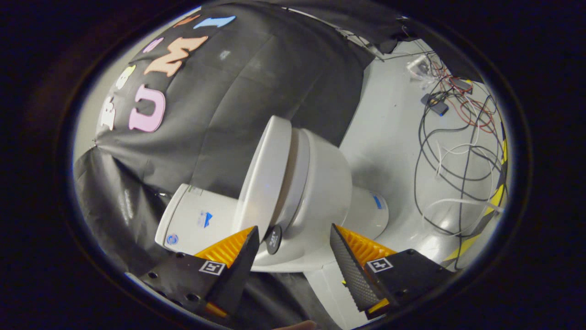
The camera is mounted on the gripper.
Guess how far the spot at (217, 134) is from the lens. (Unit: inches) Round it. The range from the camera to the spot at (217, 134) is 25 in.
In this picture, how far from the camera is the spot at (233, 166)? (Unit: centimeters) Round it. In this image, the depth of the spot at (233, 166) is roughly 72 cm.
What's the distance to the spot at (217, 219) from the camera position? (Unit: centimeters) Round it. From the viewpoint of this photo, the spot at (217, 219) is 44 cm away.
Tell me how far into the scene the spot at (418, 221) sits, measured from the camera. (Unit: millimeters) The distance between the lens and the spot at (418, 221) is 292 mm.
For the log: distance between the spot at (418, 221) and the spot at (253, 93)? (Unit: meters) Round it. A straight line from the spot at (418, 221) to the spot at (253, 93) would be 0.84 m long.
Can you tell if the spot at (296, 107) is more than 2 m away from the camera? Nope.
